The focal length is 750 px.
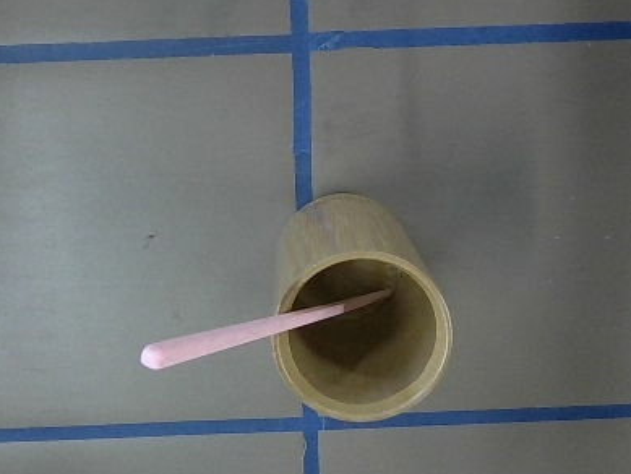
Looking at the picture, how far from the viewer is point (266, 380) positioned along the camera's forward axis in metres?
0.475

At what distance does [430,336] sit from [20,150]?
0.257 metres

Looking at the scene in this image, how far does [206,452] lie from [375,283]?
163 millimetres

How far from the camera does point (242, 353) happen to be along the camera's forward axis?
470 mm

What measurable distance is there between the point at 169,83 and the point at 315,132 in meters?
0.087

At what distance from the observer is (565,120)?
1.437ft

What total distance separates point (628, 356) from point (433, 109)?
7.94 inches

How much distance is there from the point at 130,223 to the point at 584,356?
0.293 m

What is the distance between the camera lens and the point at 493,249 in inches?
17.98

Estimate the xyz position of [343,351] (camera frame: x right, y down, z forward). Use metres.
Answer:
(0.015, 0.062, 0.405)

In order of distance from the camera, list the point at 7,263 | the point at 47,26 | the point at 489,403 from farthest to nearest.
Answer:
1. the point at 489,403
2. the point at 7,263
3. the point at 47,26

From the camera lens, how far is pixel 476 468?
0.496 m

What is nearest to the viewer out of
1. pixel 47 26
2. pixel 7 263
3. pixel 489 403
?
pixel 47 26

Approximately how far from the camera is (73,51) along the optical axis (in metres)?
0.421

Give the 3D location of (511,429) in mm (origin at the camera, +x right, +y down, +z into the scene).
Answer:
(127, 125, 489)

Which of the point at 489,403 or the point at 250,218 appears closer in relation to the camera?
the point at 250,218

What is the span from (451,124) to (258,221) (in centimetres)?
12.6

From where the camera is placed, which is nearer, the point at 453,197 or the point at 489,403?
the point at 453,197

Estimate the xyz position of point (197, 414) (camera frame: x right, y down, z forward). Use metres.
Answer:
(-0.076, 0.114, 0.481)

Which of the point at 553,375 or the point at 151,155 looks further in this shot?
the point at 553,375

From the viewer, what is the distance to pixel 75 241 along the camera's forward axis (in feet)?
1.472

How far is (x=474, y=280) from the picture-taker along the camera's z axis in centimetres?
46.2

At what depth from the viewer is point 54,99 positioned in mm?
427
